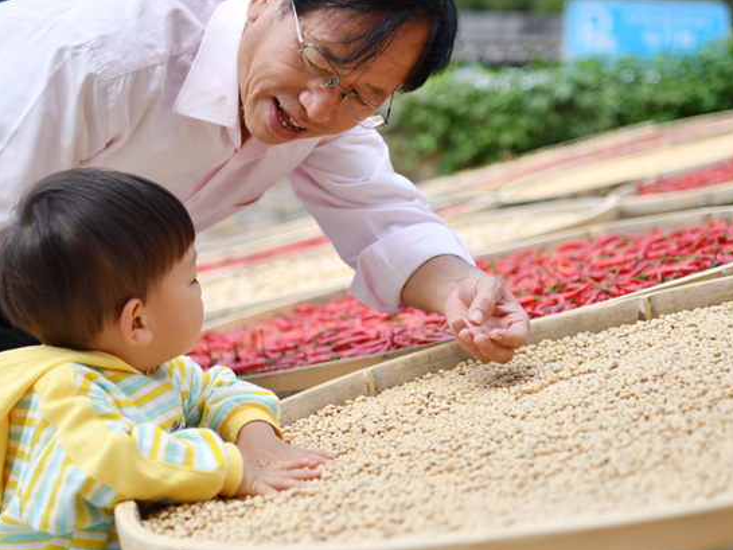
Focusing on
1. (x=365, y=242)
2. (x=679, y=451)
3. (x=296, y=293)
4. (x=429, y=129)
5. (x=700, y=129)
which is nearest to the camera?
(x=679, y=451)

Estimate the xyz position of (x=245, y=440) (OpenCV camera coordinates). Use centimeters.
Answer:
(-17, 24, 149)

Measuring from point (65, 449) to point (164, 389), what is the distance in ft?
0.69

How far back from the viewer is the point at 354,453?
1485 mm

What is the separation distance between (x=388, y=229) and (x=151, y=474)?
90 cm

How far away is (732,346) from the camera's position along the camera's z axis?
5.05 ft

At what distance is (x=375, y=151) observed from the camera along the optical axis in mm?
2064

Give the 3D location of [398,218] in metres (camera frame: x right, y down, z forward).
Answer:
(0.07, -0.11, 2.05)

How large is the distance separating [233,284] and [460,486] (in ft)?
7.83

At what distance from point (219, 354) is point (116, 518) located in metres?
1.13

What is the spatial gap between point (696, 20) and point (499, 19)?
5486mm

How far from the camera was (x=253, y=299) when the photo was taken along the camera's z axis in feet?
10.2

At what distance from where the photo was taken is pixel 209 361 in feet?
7.51

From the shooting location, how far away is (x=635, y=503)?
1050mm

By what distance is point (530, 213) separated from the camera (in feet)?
12.5

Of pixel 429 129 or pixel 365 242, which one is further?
pixel 429 129

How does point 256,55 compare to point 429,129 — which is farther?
point 429,129

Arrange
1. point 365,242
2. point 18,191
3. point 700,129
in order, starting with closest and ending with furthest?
point 18,191, point 365,242, point 700,129

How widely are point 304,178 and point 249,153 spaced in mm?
246

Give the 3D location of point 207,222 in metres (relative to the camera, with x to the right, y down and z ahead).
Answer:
(-0.31, -0.10, 2.00)

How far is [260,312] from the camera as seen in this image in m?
2.76

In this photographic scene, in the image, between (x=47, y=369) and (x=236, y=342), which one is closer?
(x=47, y=369)

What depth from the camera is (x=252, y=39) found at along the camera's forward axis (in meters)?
1.63
